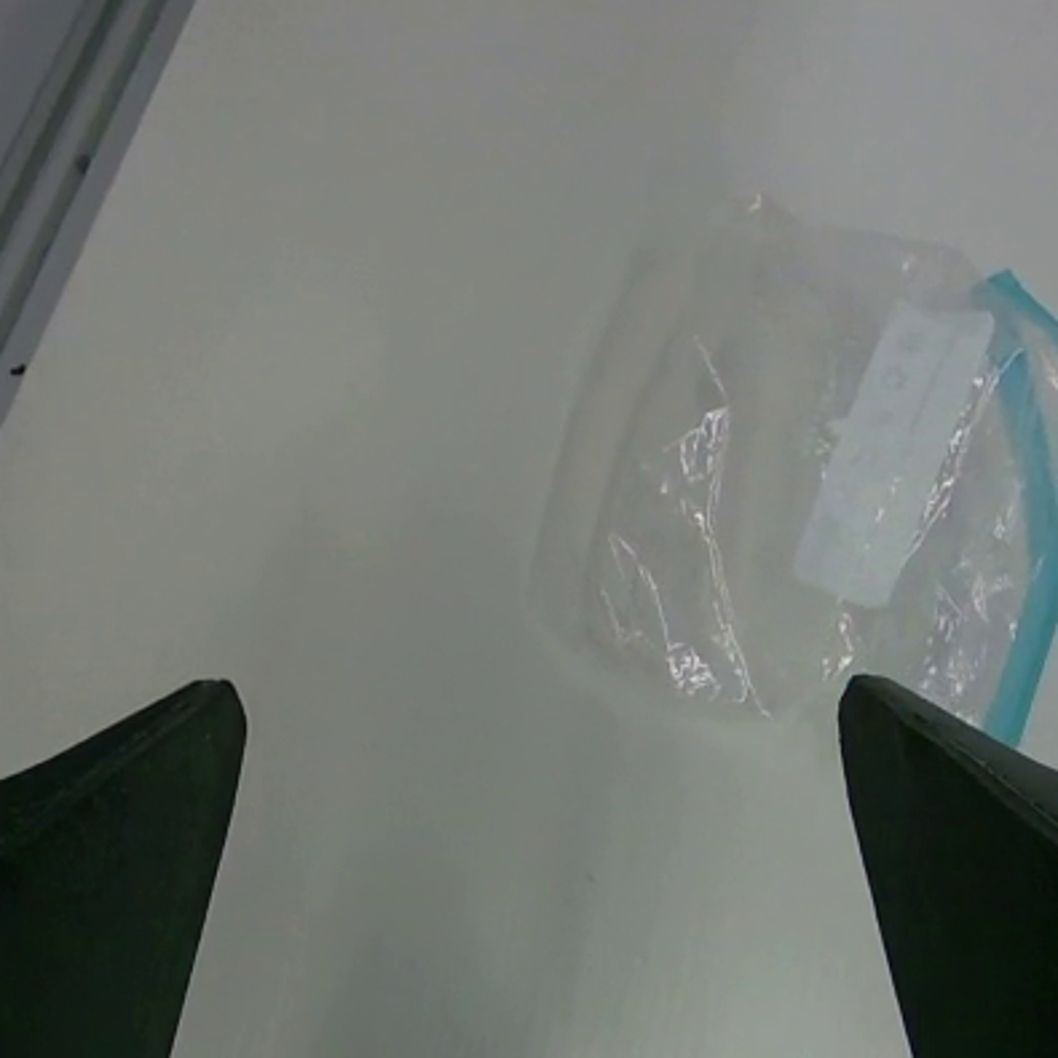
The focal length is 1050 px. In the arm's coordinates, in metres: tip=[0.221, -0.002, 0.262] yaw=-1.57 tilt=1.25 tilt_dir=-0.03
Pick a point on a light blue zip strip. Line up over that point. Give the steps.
Light blue zip strip: at (1027, 662)
Spot straight below the gripper: (476, 879)
Error right in the picture ≈ 0.219 m
Error up in the picture ≈ 0.084 m
Picture right, in the arm's axes = (cos(yaw), sin(yaw)) = (cos(-1.57), sin(-1.57)) = (0.001, -1.000)
Picture up, in the arm's axes = (-sin(yaw), cos(yaw)) = (1.000, 0.001)
Move = error right * picture right + error up * picture up = 0.219 * (0.001, -1.000) + 0.084 * (1.000, 0.001) = (0.084, -0.219) m
Goal = tip + move = (0.221, -0.002) + (0.084, -0.219) = (0.305, -0.221) m
Distance to move = sqrt(0.084^2 + (-0.219)^2) = 0.235 m
Already lined up (within 0.02 m)? 0.235 >= 0.02, so no
